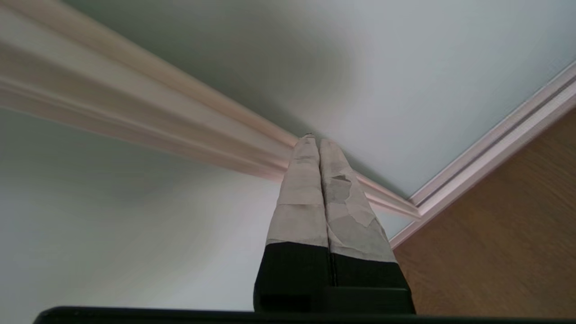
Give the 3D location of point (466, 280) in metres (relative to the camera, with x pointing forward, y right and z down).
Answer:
(0.633, 0.390, 0.262)

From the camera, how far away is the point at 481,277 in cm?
62.3

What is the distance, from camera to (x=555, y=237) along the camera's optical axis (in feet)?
1.932

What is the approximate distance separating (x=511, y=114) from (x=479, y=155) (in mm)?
110

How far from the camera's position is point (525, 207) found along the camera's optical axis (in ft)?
2.029

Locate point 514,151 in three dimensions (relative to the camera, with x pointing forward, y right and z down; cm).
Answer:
(64.1, 50.1, -2.3)

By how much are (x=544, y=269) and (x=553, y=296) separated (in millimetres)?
50

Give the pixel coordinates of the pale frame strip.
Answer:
[157, 112]

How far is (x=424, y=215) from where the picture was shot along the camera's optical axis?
25.65 inches

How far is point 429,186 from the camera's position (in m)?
0.650

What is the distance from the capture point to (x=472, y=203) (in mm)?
665

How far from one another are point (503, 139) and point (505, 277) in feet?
0.959

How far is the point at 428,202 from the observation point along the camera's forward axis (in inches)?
25.26

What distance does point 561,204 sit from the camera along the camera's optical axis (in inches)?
23.56

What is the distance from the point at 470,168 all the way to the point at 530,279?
0.830 feet
